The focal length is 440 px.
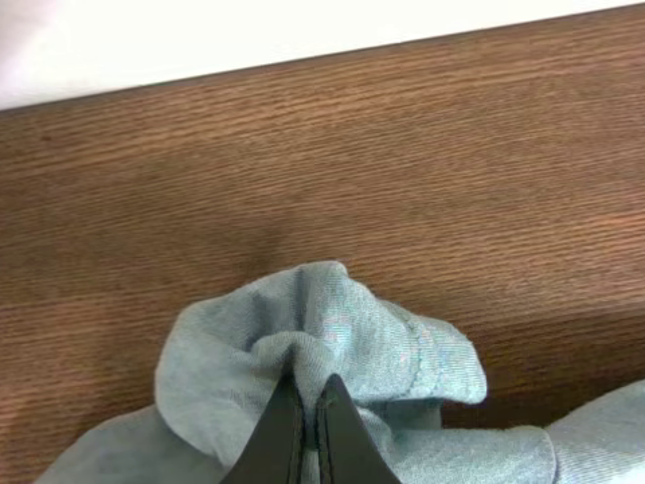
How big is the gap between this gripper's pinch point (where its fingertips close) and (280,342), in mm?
14

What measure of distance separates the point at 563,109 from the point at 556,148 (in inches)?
0.69

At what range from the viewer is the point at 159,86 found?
0.184m

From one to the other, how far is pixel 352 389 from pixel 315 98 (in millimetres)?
123

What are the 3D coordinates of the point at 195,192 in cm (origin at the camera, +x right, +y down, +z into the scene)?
(-5.2, -2.0, 17.8)

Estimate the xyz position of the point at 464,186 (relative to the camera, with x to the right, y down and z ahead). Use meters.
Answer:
(0.058, -0.023, 0.179)

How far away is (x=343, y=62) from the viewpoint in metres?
0.186

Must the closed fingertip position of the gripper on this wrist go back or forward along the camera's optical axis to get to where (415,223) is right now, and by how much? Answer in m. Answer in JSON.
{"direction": "forward", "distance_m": 0.081}

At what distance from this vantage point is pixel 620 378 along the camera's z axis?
0.168 metres

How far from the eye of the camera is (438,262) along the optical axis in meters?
0.174

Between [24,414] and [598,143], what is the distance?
0.835 ft

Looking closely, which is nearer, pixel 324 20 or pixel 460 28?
pixel 324 20

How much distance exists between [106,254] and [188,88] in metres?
0.077

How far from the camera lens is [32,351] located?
6.63 inches

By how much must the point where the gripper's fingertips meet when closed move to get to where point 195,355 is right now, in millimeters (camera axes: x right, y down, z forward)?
(-29, -6, 11)

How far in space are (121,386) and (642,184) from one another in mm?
224

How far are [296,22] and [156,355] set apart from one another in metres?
0.138

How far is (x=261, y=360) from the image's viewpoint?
0.335 feet

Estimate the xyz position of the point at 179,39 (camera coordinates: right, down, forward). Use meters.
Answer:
(-0.053, -0.075, 0.161)

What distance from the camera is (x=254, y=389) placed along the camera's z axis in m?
0.102

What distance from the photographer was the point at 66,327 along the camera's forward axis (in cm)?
17.0

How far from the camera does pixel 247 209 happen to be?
0.177 m

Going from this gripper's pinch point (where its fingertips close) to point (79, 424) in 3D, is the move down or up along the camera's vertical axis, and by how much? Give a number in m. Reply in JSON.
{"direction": "down", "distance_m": 0.036}

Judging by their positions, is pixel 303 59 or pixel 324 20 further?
pixel 303 59
